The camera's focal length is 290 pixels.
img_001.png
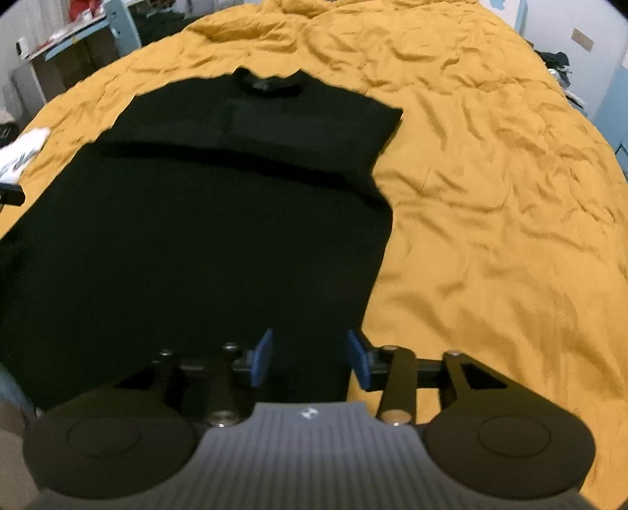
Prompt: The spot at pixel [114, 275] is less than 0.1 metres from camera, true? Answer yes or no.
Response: no

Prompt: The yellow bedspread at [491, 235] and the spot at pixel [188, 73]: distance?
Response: 0.699 metres

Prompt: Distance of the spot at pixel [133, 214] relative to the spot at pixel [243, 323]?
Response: 0.189 metres

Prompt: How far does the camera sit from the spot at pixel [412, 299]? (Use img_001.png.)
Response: 0.233 metres

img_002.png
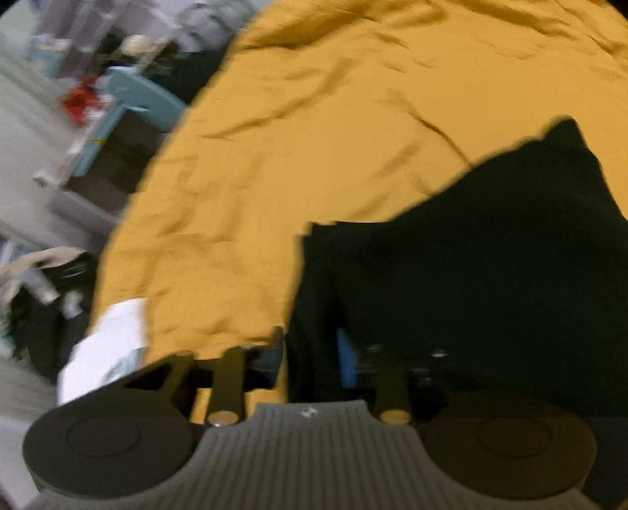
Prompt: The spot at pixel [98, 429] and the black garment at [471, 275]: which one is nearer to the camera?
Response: the spot at pixel [98, 429]

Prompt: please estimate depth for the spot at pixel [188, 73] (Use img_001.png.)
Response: 0.546 metres

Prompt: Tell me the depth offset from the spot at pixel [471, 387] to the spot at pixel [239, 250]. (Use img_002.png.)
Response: 0.239 metres

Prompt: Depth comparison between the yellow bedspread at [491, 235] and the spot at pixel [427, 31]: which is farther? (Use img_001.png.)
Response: the spot at pixel [427, 31]

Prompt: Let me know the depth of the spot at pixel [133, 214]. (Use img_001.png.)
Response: 0.279 metres

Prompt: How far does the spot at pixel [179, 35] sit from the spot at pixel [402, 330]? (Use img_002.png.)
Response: 1.752 metres

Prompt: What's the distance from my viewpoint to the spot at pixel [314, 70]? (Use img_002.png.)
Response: 0.393 metres

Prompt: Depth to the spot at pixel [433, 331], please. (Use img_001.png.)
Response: 0.222 metres

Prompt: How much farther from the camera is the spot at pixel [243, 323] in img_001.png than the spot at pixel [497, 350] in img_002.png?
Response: 0.084 metres

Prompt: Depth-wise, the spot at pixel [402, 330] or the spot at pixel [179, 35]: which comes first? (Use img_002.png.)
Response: the spot at pixel [402, 330]

